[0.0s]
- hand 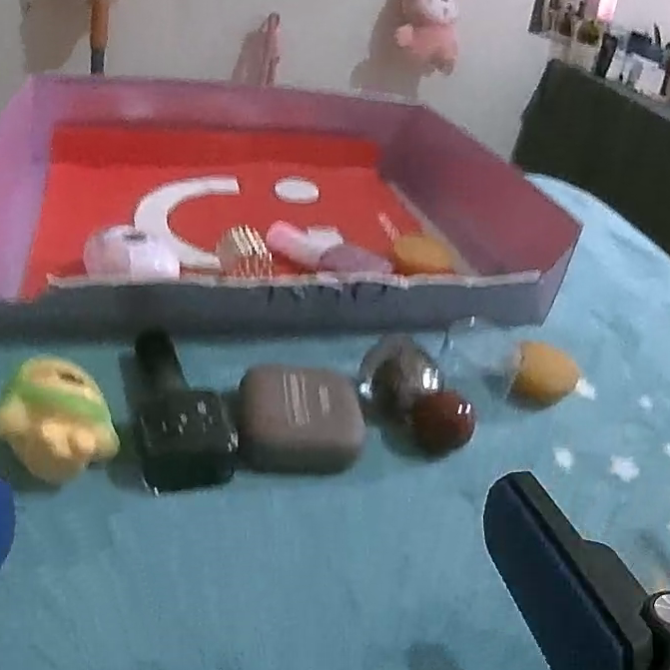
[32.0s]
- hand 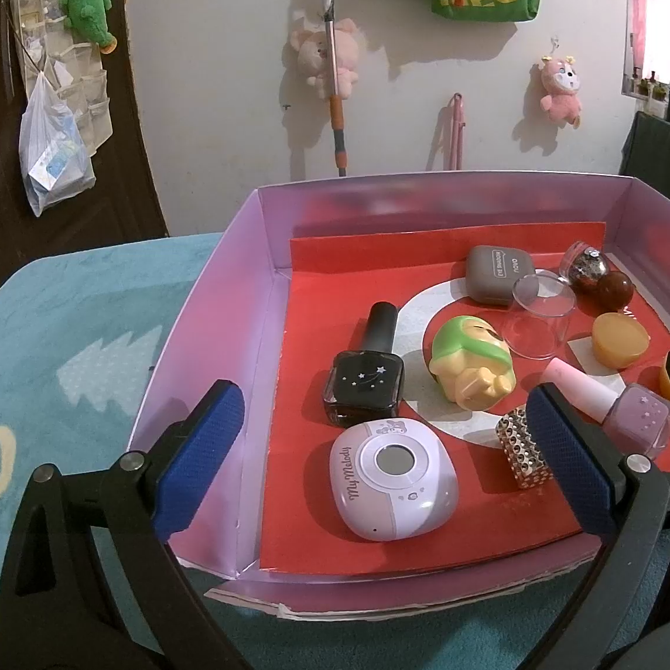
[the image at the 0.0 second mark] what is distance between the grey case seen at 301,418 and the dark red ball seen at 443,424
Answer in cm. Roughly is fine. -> 6 cm
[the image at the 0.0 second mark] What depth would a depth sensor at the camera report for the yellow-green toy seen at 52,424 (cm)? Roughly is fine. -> 19 cm
